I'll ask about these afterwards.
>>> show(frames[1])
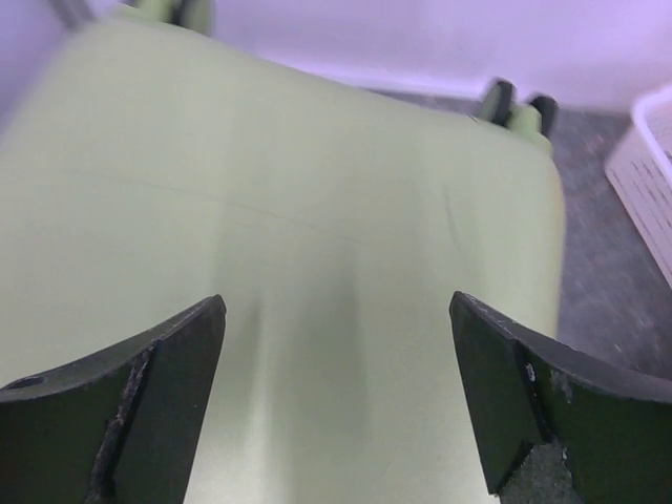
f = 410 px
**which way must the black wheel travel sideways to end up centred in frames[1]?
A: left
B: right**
A: left

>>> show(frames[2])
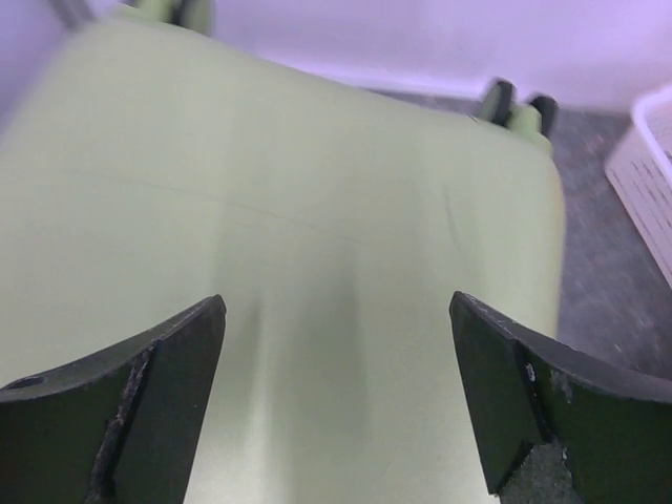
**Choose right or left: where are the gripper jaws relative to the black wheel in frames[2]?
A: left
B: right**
A: left

